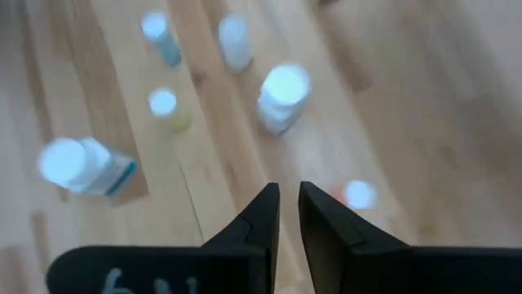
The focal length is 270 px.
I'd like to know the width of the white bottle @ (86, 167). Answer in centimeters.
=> around 5.0 centimeters
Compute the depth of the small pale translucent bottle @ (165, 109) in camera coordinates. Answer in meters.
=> around 0.261 meters
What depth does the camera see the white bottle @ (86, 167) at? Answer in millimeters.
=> around 230 millimeters
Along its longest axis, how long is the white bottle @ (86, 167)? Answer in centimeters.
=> around 8.4 centimeters
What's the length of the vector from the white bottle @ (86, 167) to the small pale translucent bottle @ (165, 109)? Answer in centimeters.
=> around 8.6 centimeters
